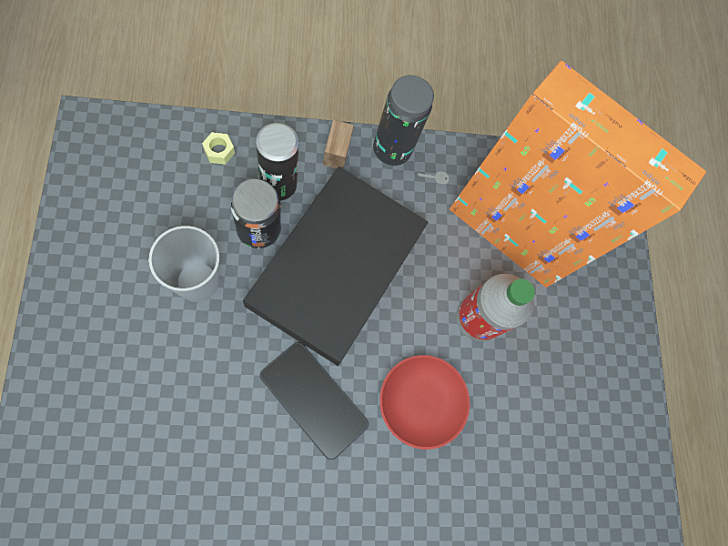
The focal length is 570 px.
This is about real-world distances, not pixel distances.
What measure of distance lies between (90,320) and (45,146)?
1274 mm

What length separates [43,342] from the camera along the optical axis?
2.425ft

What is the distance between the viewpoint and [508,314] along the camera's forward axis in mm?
700

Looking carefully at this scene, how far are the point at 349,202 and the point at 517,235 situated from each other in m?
0.238

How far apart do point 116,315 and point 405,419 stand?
409 millimetres

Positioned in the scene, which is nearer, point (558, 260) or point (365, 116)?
point (558, 260)

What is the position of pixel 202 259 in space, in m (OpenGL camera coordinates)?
(-0.219, 0.018, -0.777)

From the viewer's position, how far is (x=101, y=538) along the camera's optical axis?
0.687 meters

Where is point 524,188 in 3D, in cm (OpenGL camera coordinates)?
(19.7, 10.3, -70.4)

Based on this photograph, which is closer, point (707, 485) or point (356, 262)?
point (356, 262)

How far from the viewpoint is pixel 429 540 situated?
2.411ft

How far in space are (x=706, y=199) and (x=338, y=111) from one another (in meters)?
1.340

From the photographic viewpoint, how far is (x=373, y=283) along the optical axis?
779 millimetres

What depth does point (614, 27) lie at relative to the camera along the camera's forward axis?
219.7 cm

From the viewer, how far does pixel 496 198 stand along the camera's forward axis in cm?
76.1

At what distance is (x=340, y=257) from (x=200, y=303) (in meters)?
0.201

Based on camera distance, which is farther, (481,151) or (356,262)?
(481,151)

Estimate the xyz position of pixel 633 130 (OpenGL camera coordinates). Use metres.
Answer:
(0.274, 0.144, -0.581)

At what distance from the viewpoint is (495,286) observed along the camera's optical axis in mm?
710

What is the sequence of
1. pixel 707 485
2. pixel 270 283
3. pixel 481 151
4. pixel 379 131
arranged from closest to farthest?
pixel 270 283
pixel 379 131
pixel 481 151
pixel 707 485

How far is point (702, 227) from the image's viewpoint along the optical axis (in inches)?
78.83

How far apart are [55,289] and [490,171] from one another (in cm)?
58.9

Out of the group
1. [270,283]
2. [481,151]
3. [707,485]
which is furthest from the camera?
[707,485]
